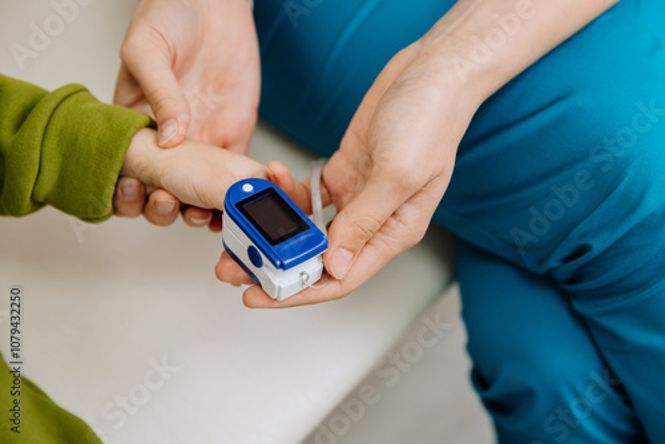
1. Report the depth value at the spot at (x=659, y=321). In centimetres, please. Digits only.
43.7
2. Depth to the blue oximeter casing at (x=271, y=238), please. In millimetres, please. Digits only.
401
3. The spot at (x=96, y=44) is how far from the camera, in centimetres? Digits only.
56.4
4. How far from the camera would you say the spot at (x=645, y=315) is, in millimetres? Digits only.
440
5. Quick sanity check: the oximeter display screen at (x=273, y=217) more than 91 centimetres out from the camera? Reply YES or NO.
NO
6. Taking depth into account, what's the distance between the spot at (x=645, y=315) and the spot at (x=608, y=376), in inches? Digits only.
1.7
